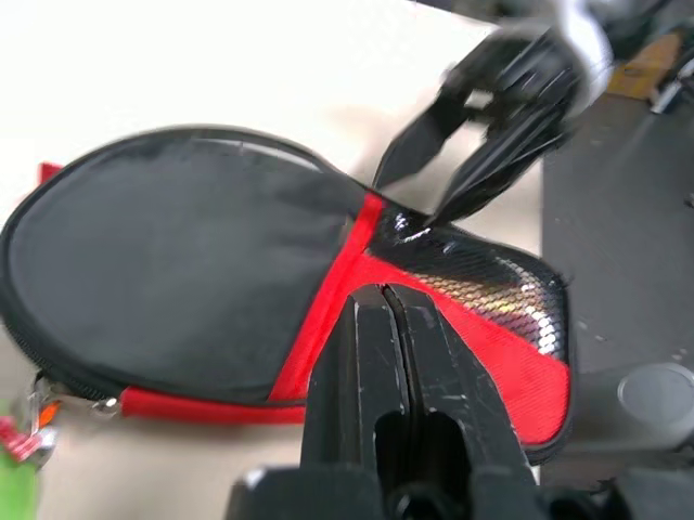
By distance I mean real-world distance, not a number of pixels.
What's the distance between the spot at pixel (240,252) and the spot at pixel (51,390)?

Best guess: 98 mm.

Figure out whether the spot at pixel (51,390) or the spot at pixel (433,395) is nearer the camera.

The spot at pixel (433,395) is nearer the lens.

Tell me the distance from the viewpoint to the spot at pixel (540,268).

The spot at pixel (540,268) sits about 224 mm away.

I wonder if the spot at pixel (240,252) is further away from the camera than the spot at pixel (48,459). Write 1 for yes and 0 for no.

1

